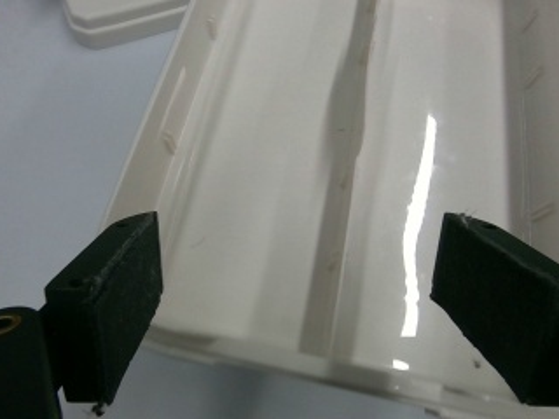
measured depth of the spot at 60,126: 305 millimetres
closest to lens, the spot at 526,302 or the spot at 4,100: the spot at 526,302
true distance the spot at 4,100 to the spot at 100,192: 131 millimetres
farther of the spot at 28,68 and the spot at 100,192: the spot at 28,68
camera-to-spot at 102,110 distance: 312 millimetres
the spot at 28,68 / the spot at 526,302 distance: 396 millimetres
